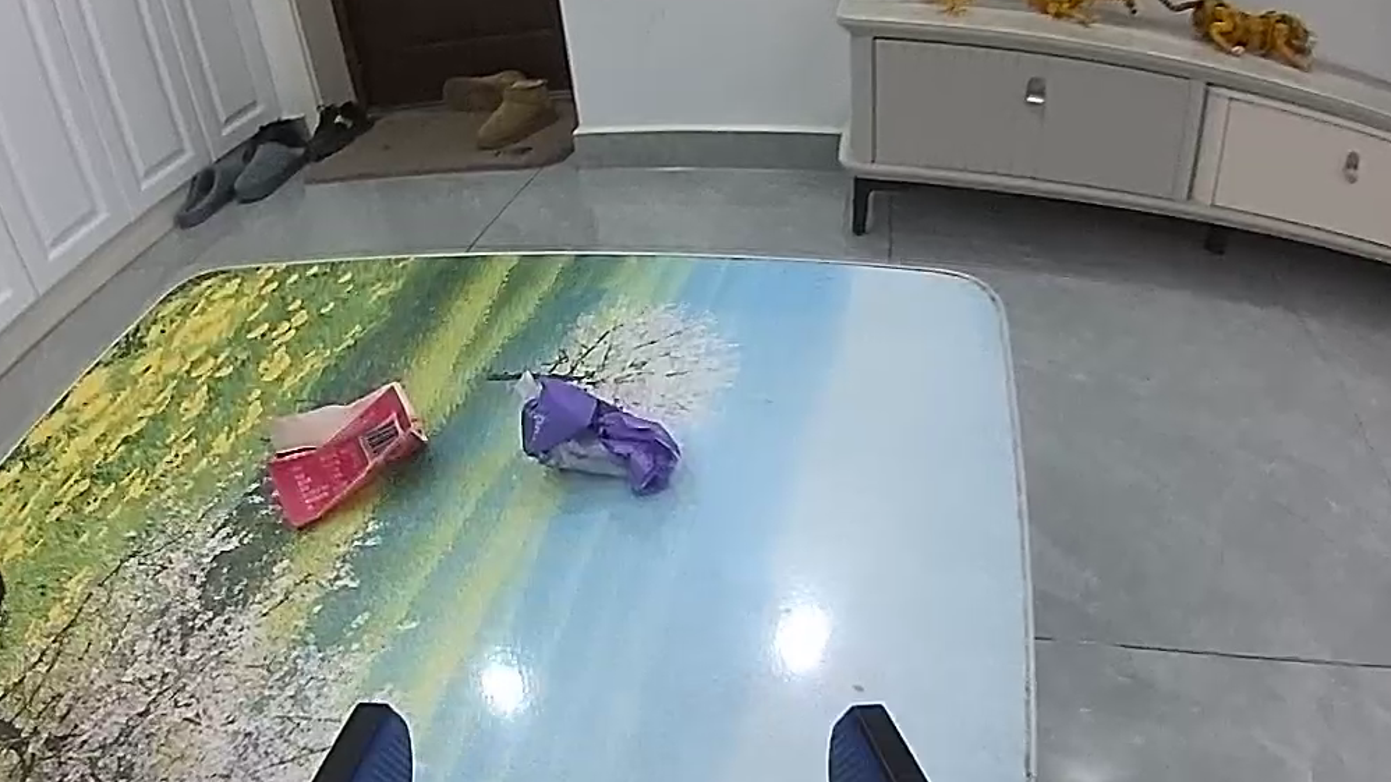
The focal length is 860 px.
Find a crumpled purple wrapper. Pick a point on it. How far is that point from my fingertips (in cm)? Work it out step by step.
Where the fingertips would meet: at (627, 740), depth ≈ 12.9 cm
Crumpled purple wrapper: at (602, 435), depth ≈ 35.1 cm
Forward = object depth - fingertip depth = 35.1 - 12.9 = 22.2 cm
Right of the fingertips ≈ -0.8 cm
Down from the fingertips ≈ -6.5 cm
Total distance = √(forward² + right² + down²) = √(22.2² + (-0.8)² + (-6.5)²) = 23.1 cm
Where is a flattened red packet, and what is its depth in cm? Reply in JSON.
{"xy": [343, 450], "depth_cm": 37.0}
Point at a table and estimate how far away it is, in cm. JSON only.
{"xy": [777, 509], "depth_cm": 33.8}
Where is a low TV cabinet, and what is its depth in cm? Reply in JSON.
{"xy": [1192, 119], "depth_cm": 110.4}
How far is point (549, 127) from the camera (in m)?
2.052
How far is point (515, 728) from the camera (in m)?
0.280
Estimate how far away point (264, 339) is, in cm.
50.4
